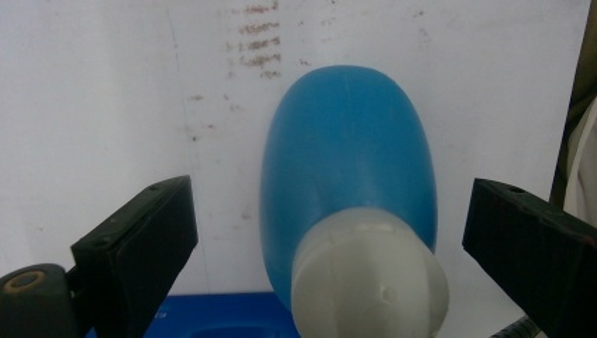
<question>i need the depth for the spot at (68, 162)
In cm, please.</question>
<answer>23 cm</answer>
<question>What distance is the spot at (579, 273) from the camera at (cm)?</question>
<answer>6 cm</answer>
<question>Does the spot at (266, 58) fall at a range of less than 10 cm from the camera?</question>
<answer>no</answer>
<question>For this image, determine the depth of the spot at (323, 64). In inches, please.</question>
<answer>9 in</answer>
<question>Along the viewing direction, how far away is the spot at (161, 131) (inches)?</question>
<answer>9 in</answer>
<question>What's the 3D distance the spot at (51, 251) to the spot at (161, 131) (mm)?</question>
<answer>143 mm</answer>
